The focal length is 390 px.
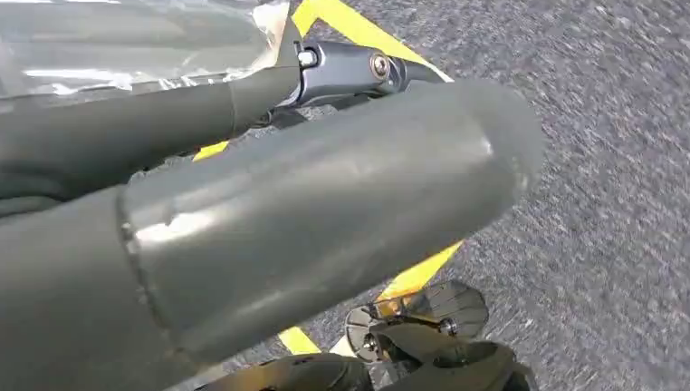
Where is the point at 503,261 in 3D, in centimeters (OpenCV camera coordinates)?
(15.5, 6.5, 37.0)

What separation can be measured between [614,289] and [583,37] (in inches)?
9.43

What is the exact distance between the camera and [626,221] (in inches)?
13.56

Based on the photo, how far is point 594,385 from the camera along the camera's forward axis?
35.1 cm

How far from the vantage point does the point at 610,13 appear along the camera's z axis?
13.71 inches

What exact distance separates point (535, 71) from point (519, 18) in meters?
0.054

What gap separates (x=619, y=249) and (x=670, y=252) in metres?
0.044

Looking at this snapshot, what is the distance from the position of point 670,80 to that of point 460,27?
198 millimetres

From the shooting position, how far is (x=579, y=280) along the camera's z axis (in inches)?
13.91

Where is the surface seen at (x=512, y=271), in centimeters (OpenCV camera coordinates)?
(16.3, 7.4, 36.8)

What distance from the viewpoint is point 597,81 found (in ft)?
1.153

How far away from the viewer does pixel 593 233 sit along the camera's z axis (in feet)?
1.152

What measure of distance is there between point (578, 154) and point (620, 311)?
0.153m

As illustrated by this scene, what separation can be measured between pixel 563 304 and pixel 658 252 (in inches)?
3.83

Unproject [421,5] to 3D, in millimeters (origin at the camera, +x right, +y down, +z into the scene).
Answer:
(77, -191, 389)

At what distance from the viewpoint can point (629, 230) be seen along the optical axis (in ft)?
1.127

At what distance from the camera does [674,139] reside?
13.22 inches

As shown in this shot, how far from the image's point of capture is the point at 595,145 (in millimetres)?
351
